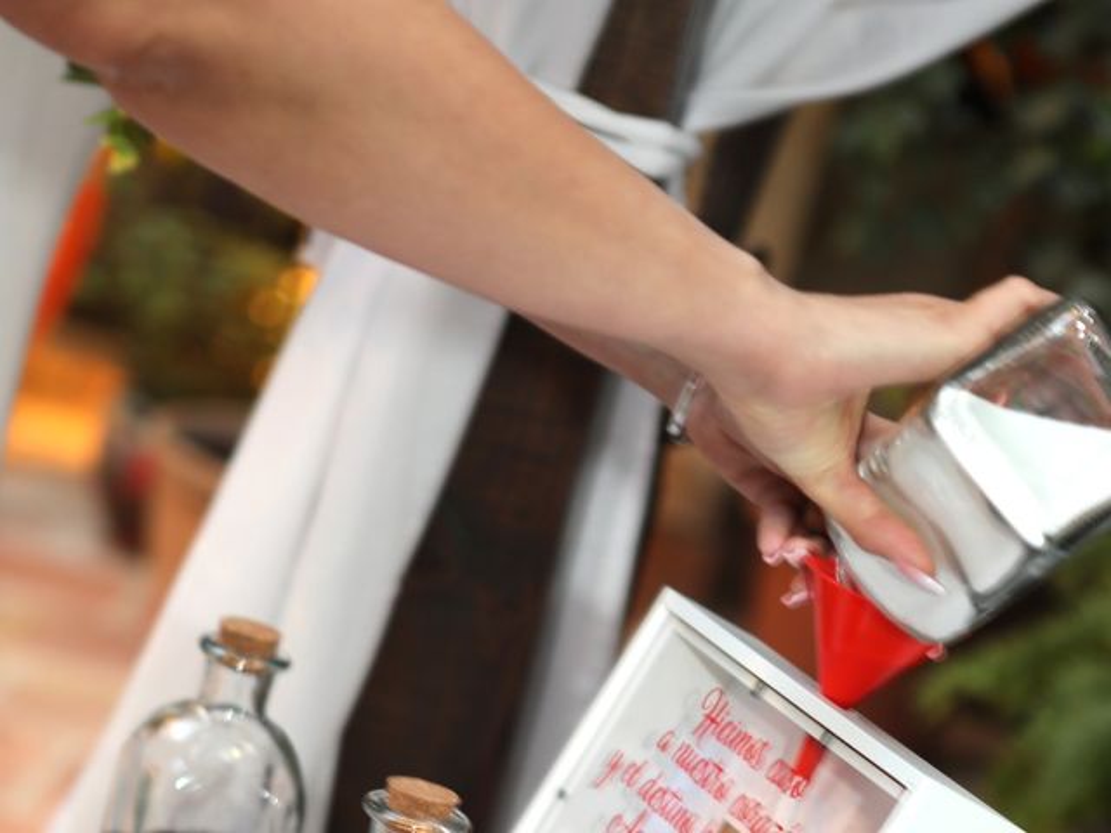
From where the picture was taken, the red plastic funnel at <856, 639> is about 1.187 m away.
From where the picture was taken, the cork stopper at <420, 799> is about 1.166 m away.
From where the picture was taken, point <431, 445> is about 1.668 m away.
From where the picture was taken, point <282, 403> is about 1.675 m away.
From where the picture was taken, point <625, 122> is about 1.625 m away.
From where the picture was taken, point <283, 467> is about 1.666 m away.
